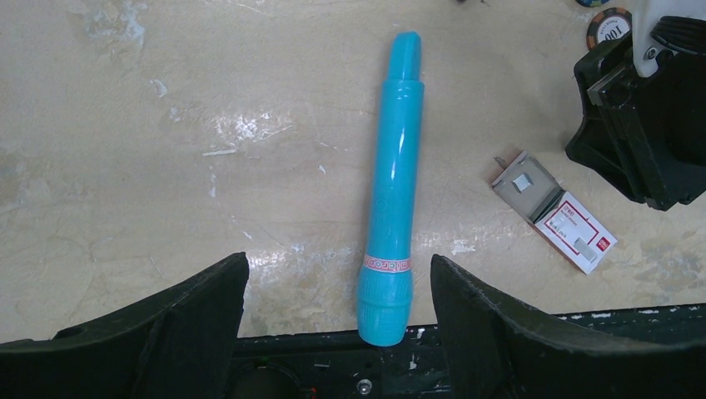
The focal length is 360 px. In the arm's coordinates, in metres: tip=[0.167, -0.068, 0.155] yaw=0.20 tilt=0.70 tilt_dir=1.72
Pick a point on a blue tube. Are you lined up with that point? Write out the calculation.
Blue tube: at (385, 272)
Spot straight below the gripper: (338, 206)
Gap right in the image ≈ 0.034 m
Gap up in the image ≈ -0.043 m
Image right, in the arm's axes = (cos(yaw), sin(yaw)) = (cos(0.20), sin(0.20)) = (0.980, 0.199)
Image up, in the arm's axes = (-sin(yaw), cos(yaw)) = (-0.199, 0.980)
Move = gap right × image right + gap up × image up = 0.034 × (0.980, 0.199) + (-0.043) × (-0.199, 0.980) = (0.042, -0.035) m
New position = tip + move = (0.167, -0.068) + (0.042, -0.035) = (0.209, -0.103) m
Distance to move = √(0.042² + (-0.035)²) = 0.055 m
Lined up (within 0.02 m)? 0.055 ≥ 0.02, so no
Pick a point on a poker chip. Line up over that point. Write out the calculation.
Poker chip: at (611, 24)
Spot straight below the gripper: (338, 206)
Gap right in the image ≈ 0.213 m
Gap up in the image ≈ 0.148 m
Image right, in the arm's axes = (cos(yaw), sin(yaw)) = (cos(0.20), sin(0.20)) = (0.980, 0.199)
Image up, in the arm's axes = (-sin(yaw), cos(yaw)) = (-0.199, 0.980)
Move = gap right × image right + gap up × image up = 0.213 × (0.980, 0.199) + 0.148 × (-0.199, 0.980) = (0.179, 0.187) m
New position = tip + move = (0.167, -0.068) + (0.179, 0.187) = (0.346, 0.119) m
Distance to move = √(0.179² + 0.187²) = 0.259 m
Lined up already (within 0.02 m)? 0.259 ≥ 0.02, so no
